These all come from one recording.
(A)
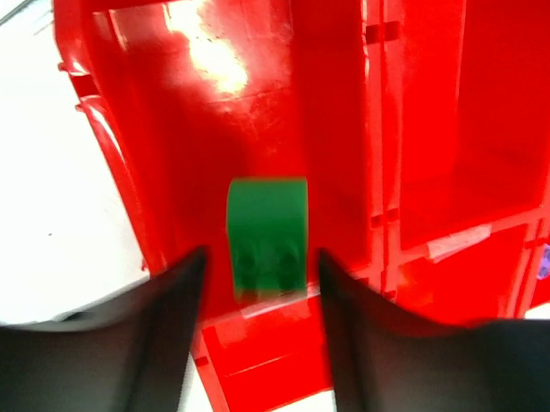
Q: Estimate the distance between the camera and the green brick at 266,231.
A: 131 millimeters
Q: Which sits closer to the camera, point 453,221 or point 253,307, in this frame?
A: point 253,307
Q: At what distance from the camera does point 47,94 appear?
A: 186 millimeters
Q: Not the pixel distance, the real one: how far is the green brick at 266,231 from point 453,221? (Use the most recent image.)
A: 136 millimeters
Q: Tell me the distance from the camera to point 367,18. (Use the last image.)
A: 134 millimeters
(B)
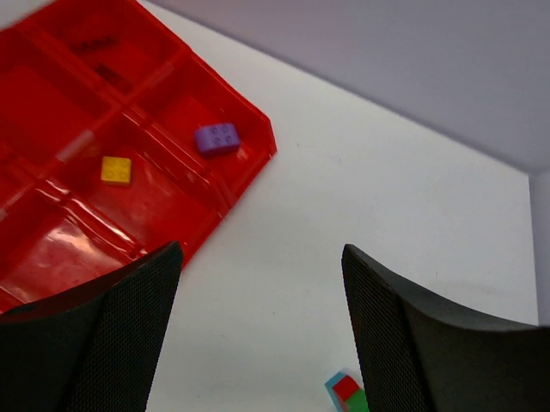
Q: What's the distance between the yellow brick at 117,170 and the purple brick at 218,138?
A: 135 millimeters
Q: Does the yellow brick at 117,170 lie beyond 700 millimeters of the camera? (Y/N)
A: N
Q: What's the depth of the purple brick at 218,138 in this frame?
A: 460 millimeters
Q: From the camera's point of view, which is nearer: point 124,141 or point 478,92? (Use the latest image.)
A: point 124,141
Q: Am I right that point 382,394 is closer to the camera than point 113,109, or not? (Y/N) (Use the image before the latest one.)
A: Y
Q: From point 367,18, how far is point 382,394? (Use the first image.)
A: 129 millimeters
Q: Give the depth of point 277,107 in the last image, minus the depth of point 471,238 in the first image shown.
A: 357 millimeters
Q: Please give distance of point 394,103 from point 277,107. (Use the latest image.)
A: 247 millimeters
